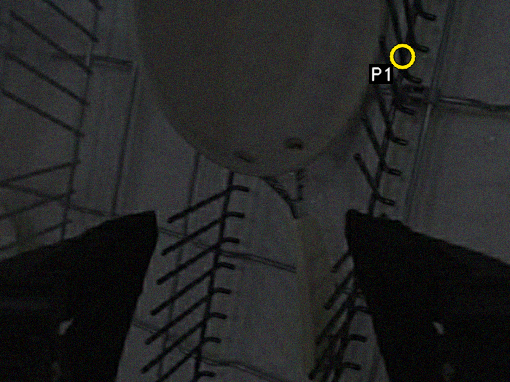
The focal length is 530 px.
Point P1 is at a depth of 297 mm.
